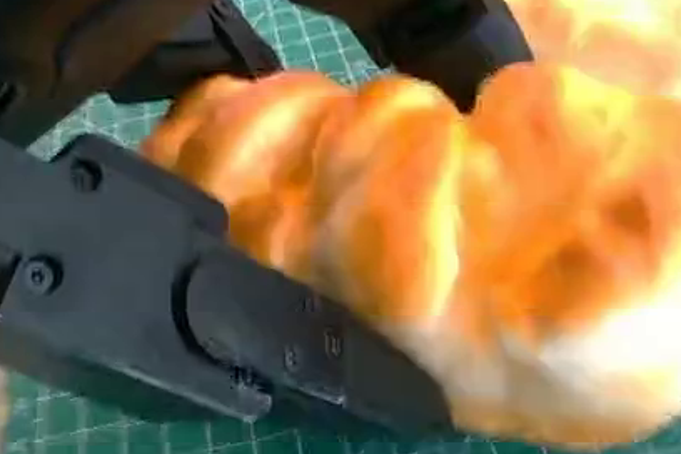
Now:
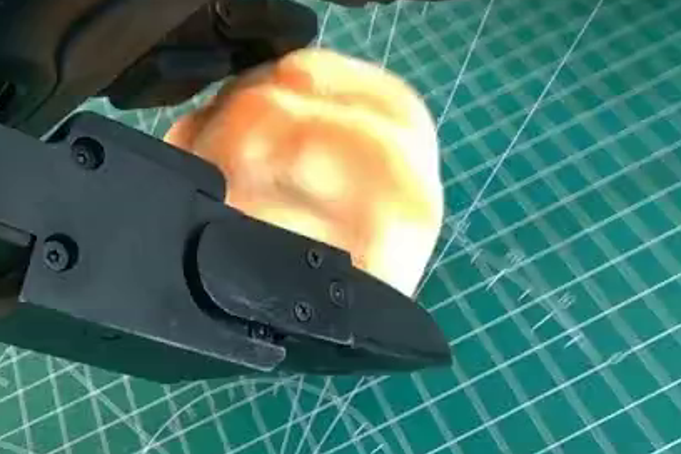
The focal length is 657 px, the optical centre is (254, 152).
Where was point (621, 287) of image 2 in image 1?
out of view
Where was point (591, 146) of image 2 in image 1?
out of view
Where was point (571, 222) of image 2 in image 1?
out of view
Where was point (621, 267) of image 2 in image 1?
out of view
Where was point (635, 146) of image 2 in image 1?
out of view
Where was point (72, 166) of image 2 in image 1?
on the gripper
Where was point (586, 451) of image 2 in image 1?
out of view
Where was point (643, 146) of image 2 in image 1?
out of view
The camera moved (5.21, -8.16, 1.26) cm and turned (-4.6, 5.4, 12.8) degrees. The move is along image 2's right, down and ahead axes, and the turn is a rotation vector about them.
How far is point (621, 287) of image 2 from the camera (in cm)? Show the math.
Match in image 1: out of view, so can't triangulate
Depth by eye ≈ 15.8 cm
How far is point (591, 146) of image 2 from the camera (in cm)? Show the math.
Match in image 1: out of view, so can't triangulate
Depth by eye ≈ 18.0 cm
